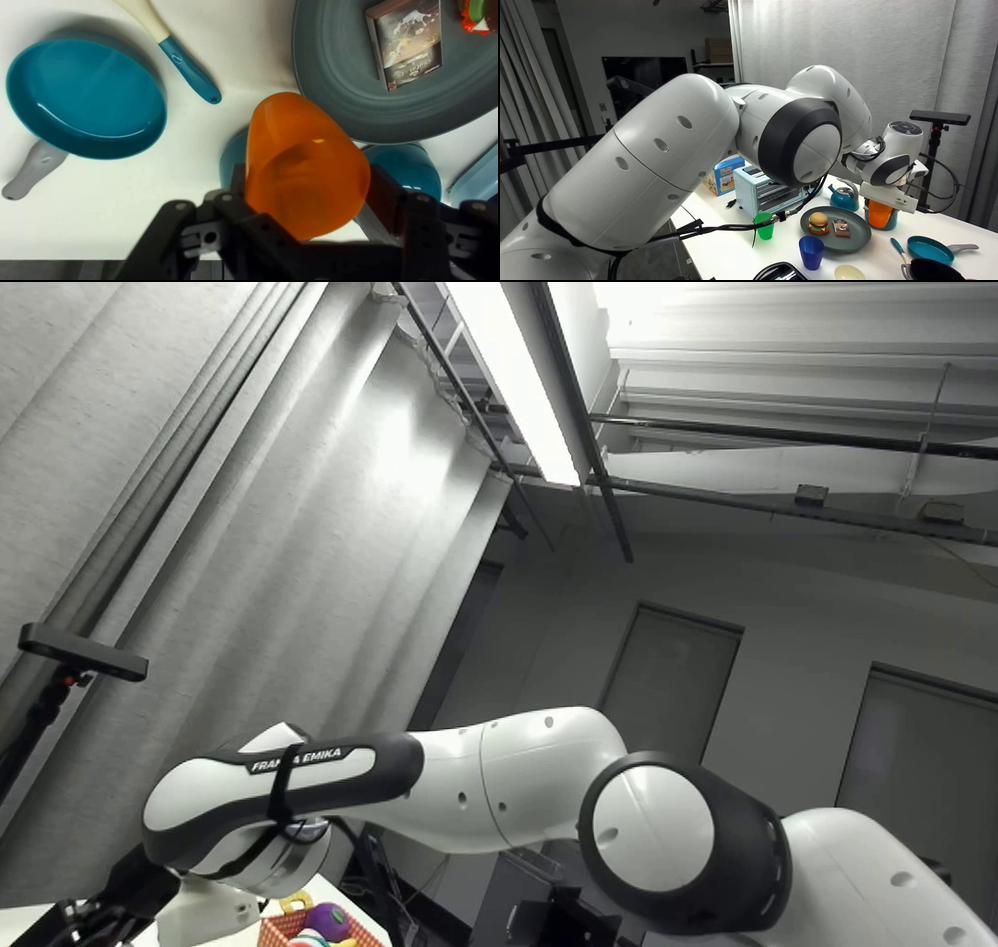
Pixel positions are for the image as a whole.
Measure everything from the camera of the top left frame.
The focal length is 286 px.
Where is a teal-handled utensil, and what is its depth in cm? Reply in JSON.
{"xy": [191, 70], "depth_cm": 23.4}
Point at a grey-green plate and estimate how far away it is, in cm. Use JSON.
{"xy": [330, 92], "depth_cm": 26.5}
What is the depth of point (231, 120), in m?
0.286
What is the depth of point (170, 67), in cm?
24.0
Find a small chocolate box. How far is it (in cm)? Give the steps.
Position in the image: (408, 47)
Edges: (374, 48), (441, 34)
Apparent size = √((441 - 374)² + (48 - 34)²) = 68 px
Physical size ≈ 5.3 cm
Depth = focal length · physical size / apparent size = 286 · 5.3 / 68 = 22.3 cm
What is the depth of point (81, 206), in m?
0.336
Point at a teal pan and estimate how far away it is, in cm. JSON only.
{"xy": [85, 92], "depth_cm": 24.1}
